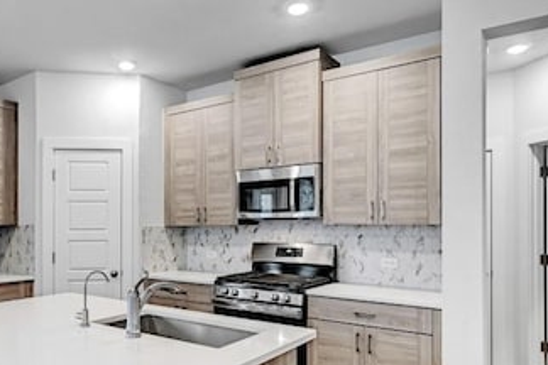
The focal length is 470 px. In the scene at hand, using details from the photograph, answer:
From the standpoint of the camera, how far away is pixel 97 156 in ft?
13.5

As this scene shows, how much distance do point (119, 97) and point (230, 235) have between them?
165cm

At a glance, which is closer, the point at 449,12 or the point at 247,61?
the point at 449,12

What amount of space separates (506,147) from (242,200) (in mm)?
2340

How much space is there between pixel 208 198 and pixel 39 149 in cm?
156

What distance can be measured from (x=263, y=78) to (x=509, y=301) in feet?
9.36

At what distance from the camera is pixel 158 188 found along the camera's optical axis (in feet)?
14.5

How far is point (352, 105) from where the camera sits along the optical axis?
141 inches

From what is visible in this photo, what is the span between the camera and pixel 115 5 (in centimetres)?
301

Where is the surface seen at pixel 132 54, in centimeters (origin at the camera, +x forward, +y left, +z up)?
(383, 117, 103)

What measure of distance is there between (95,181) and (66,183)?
251 mm

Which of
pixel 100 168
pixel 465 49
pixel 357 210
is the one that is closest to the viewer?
pixel 465 49

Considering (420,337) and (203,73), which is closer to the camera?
(420,337)

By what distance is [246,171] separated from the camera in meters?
3.96

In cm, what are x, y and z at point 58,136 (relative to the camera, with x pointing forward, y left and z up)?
(402, 194, 42)

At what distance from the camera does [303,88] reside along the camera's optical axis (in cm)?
375

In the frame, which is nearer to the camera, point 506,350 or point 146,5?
point 146,5

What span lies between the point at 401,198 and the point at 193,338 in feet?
6.00

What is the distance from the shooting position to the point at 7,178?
4.07 meters

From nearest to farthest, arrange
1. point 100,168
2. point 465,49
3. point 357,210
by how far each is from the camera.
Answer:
point 465,49 → point 357,210 → point 100,168

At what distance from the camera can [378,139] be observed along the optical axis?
11.3ft

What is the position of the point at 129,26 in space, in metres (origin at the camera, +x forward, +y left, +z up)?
(3.31, 1.03, 1.08)

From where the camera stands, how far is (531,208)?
4297 mm
